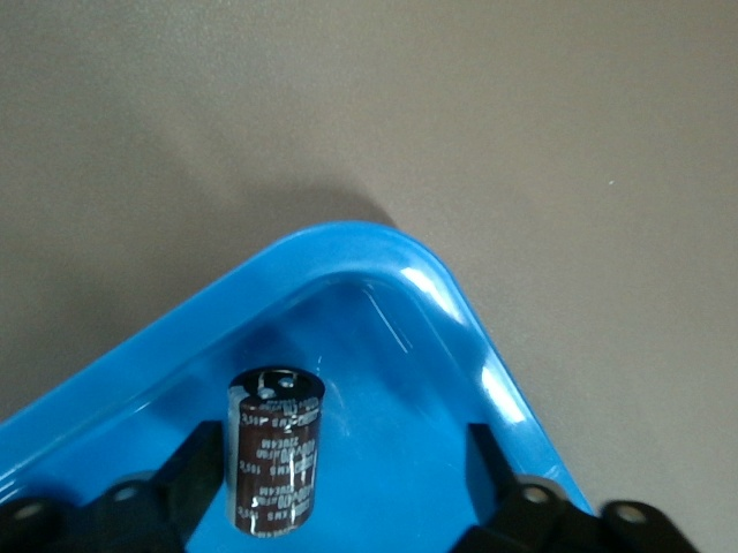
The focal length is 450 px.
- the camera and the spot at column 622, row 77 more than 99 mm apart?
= yes
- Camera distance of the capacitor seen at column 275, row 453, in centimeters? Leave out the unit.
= 12.9
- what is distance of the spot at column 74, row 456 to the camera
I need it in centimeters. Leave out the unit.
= 15.0
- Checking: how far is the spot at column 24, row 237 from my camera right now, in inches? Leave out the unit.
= 5.3
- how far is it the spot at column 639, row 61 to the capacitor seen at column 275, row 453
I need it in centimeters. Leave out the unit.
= 17.3
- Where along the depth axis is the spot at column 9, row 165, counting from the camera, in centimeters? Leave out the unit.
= 13.0
